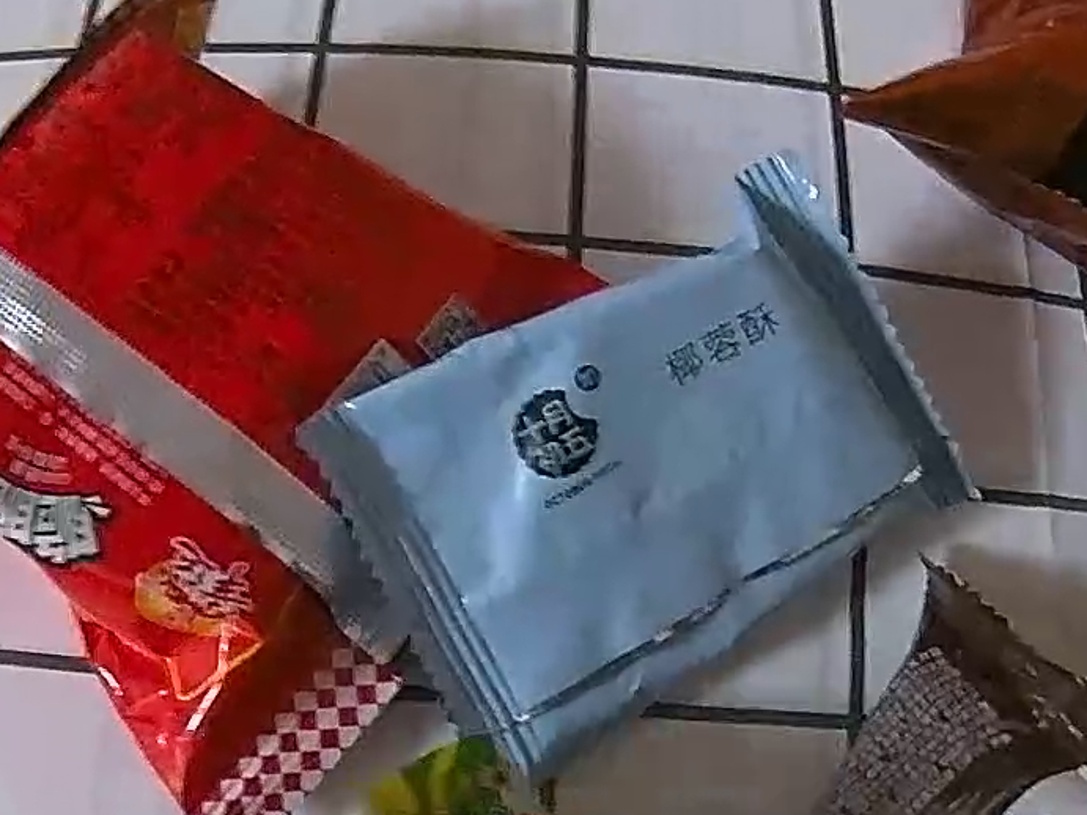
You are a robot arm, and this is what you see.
Input: Discarding the one that sits higher in the picture, which of the brown checked packet at 955,771 or the pale blue packet at 641,460 is kept?
A: the pale blue packet
B: the brown checked packet
Output: B
Input: To help a person at the camera spot the brown checked packet at 955,771, should I tell them it's right or left of the pale blue packet at 641,460?
A: right
B: left
Output: A
Input: To crop this photo so the pale blue packet at 641,460 is cut out but the brown checked packet at 955,771 stays in, which side should be trimmed: left or right?
A: left
B: right
Output: A
